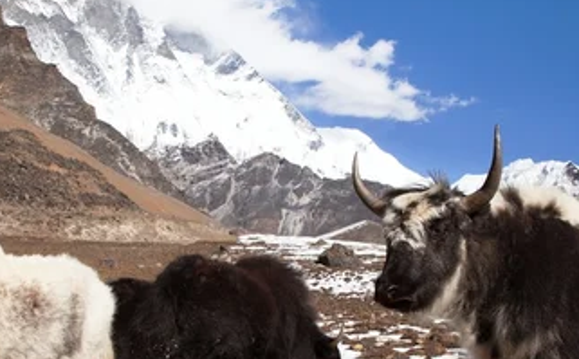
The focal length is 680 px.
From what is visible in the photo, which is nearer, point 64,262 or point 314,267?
point 64,262

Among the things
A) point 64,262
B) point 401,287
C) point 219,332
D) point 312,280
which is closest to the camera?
point 401,287

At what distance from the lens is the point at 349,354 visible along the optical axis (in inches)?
587

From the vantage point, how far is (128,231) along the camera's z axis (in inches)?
2370

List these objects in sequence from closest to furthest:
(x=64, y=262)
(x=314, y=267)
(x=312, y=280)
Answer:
1. (x=64, y=262)
2. (x=312, y=280)
3. (x=314, y=267)

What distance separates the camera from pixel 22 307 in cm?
524

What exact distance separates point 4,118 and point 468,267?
77473 millimetres

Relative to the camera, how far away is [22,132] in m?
70.0

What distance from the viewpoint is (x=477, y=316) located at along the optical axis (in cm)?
499

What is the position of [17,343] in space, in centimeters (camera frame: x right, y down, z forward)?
(-210, 127, 511)

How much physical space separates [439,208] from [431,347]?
40.1 ft

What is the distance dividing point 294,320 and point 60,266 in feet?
12.0

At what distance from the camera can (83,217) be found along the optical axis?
187 ft

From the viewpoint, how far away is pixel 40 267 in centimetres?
568

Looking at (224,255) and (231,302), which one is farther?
(224,255)

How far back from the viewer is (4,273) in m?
5.32

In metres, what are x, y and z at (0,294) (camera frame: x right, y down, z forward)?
(-2.25, 0.90, 5.16)

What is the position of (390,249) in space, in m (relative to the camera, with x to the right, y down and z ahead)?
(0.72, 0.51, 4.88)

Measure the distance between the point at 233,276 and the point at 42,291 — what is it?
271cm

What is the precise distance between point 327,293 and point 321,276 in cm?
861

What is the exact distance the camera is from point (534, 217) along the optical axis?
5190mm

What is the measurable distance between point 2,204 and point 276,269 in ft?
154
